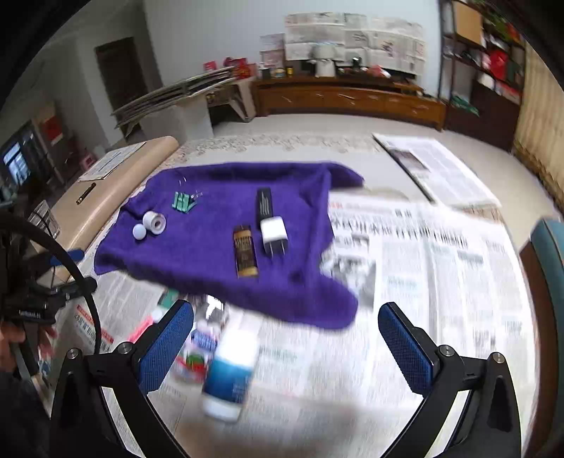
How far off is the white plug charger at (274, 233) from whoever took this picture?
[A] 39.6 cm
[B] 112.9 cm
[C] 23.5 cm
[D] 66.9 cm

[C]

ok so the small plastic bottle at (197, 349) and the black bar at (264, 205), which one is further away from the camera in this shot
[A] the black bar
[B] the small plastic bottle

[A]

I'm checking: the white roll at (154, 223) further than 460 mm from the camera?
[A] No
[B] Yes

[A]

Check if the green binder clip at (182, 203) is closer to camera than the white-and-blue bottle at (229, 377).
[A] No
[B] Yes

[A]

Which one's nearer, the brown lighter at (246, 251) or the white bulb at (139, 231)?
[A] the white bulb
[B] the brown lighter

[B]

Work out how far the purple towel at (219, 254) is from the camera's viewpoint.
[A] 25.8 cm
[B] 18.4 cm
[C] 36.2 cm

[A]

